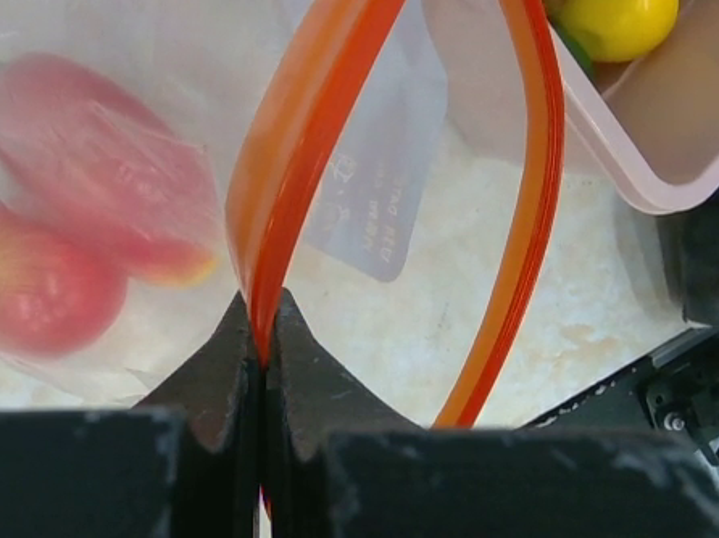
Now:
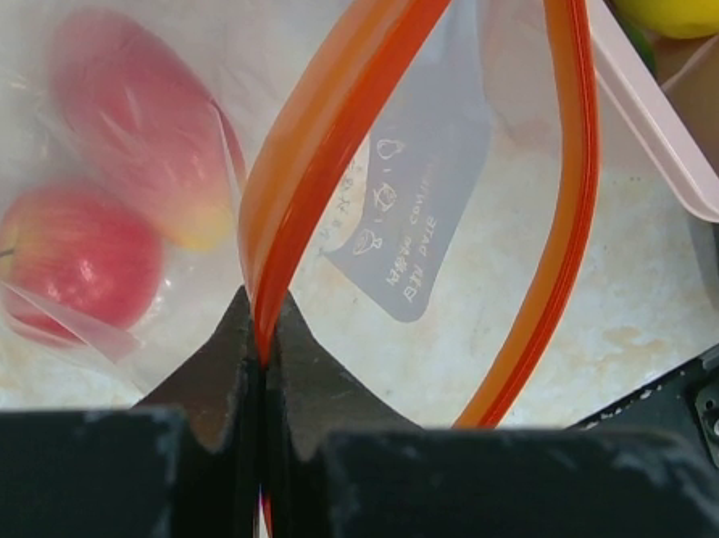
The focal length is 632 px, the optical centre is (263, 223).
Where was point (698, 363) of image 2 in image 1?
[648, 360]
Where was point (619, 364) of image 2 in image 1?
[576, 361]
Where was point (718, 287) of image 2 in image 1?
[664, 287]
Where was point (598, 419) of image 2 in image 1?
[557, 414]
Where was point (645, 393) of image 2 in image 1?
[600, 389]
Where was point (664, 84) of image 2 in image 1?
[604, 93]
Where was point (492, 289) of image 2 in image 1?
[455, 285]
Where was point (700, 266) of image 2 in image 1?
[648, 267]
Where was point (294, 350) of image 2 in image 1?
on the gripper
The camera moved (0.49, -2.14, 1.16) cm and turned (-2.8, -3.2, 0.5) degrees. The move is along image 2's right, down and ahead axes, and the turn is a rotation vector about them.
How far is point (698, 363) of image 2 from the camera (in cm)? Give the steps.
Match in image 1: (648, 360)
Lens distortion: too large to triangulate
Estimated depth ≈ 43.7 cm
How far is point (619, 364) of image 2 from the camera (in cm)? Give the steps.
Match in image 1: (576, 361)
Lens distortion: small
With the camera's turn undone = (576, 361) rotated by (2.8, 3.2, -0.5) degrees = (619, 330)
Disparity in y = 330 − 364 = -34 px
Pixels from centre = 330 − 223 = 107 px
Depth = (focal length × move down − pixels from centre × move ahead) / disparity = (632 × (-2.14) − 107 × 1.16) / (-34) = (-1352.48 − 124.12) / (-34) = -1476.6 / (-34) = 43.4 cm
